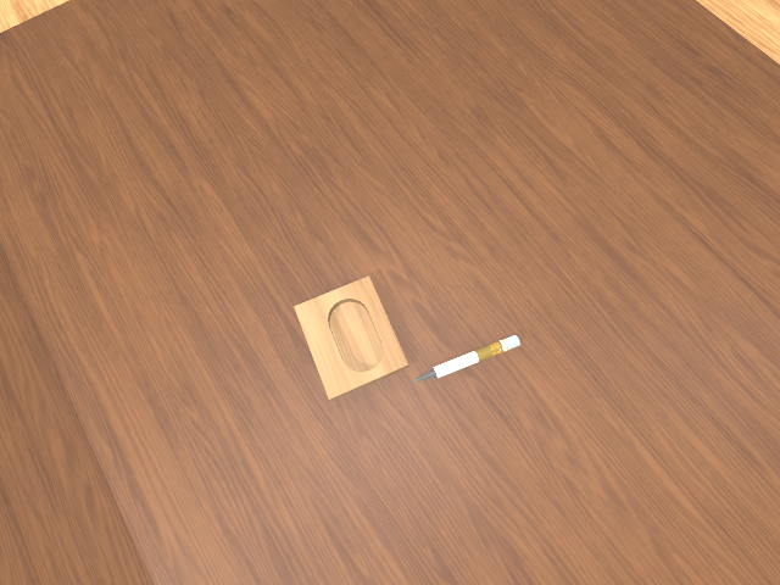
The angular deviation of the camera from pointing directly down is 19°.
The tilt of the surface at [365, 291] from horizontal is 0°.
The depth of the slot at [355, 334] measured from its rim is 10 mm.
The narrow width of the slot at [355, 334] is 38 mm.
